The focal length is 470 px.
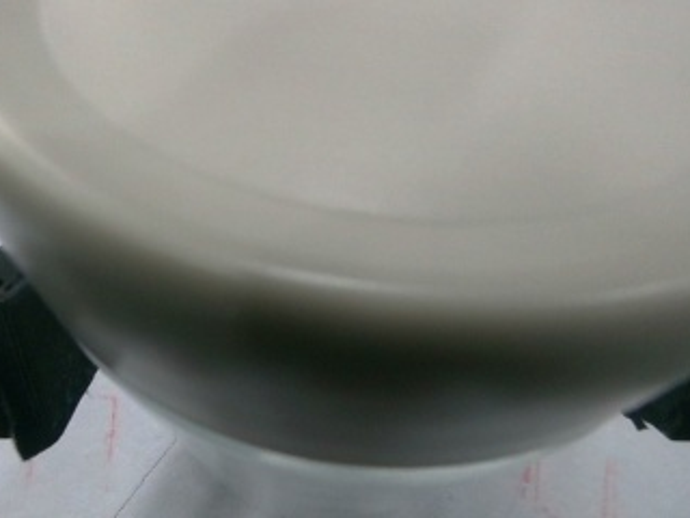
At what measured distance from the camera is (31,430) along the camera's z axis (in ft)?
0.223

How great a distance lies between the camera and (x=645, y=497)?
14.6 cm

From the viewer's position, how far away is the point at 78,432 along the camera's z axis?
0.135 m

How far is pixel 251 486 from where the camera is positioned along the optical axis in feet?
0.388

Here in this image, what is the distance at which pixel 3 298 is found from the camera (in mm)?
62

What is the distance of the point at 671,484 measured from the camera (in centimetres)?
14.9

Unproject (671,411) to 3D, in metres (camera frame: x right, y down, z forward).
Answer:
(0.051, 0.024, 0.077)

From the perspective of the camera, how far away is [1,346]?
0.206 feet

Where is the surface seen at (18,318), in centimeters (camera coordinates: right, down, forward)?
(-4.7, 0.9, 6.4)

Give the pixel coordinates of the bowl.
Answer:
(365, 216)

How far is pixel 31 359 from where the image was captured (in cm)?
6.6
